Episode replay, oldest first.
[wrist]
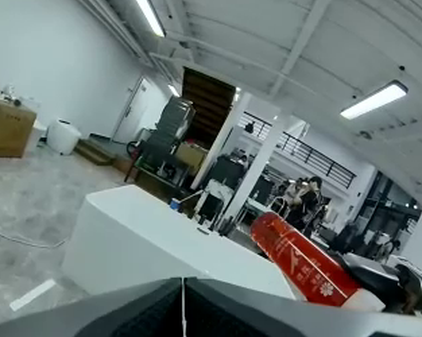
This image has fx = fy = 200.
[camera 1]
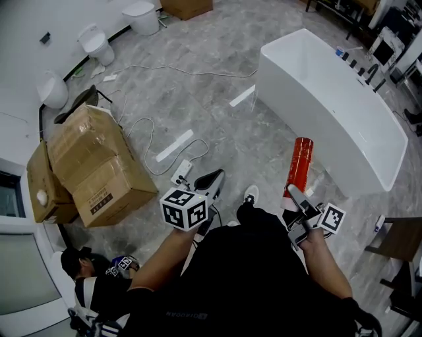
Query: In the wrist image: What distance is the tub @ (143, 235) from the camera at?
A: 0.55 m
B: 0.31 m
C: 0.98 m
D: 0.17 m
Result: C: 0.98 m
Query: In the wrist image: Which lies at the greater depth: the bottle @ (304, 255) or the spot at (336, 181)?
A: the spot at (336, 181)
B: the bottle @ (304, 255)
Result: A: the spot at (336, 181)
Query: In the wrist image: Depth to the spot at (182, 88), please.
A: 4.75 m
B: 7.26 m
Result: A: 4.75 m
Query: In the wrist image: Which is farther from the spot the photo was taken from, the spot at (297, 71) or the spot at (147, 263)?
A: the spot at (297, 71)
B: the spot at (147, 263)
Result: A: the spot at (297, 71)
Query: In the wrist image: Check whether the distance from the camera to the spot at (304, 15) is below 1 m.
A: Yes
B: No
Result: B: No
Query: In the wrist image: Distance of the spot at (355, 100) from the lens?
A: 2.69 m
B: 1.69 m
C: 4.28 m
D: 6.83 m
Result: A: 2.69 m
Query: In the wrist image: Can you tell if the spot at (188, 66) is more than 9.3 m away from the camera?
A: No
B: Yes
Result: A: No
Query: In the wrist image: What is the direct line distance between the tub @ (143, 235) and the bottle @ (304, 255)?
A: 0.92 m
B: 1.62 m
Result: A: 0.92 m
